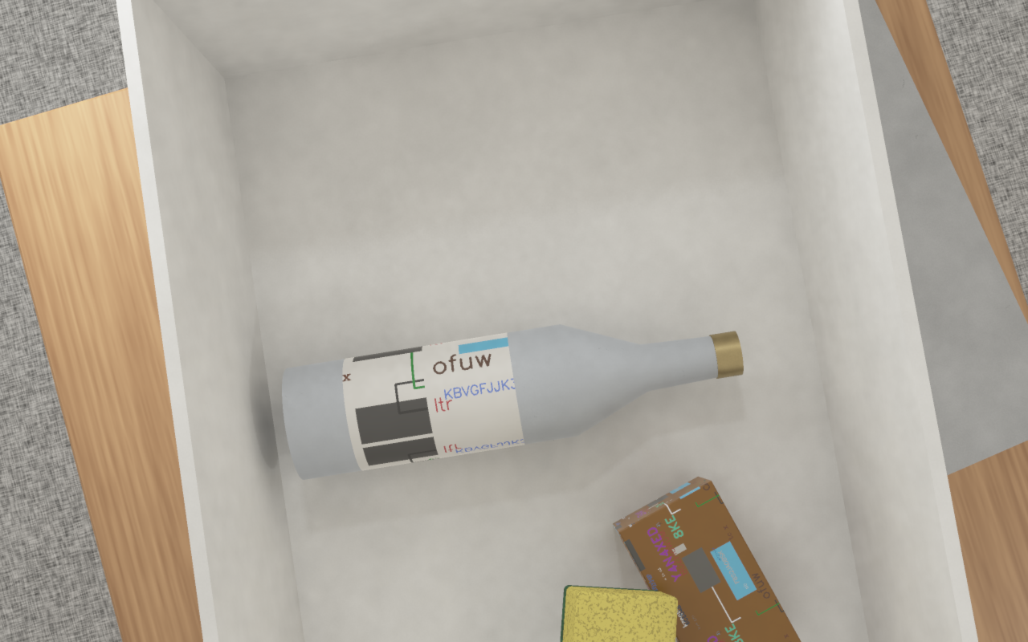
farther target (the spot at pixel column 95, row 10, the spot at pixel column 869, row 534) = spot at pixel column 95, row 10
lens-to-bottle located at column 479, row 394 distance (mm) = 823
the spot at pixel column 889, row 412 distance from viewpoint (mm) = 735
